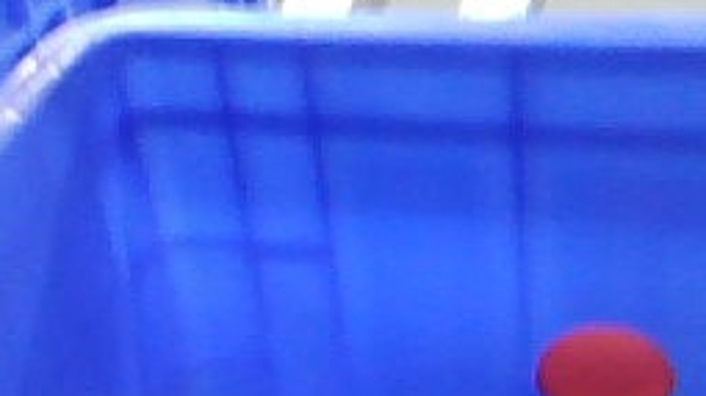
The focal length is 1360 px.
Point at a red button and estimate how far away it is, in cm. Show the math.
Location: (604, 375)
Opposite edges: (538, 376), (674, 376)
Size in the image = 674 − 538 = 136 px
True size ≈ 3.8 cm
Depth = focal length × true size / size in the image = 1360 × 3.8 / 136 = 38.0 cm
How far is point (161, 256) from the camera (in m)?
0.477
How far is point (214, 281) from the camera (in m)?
0.481
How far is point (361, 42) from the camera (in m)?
0.407
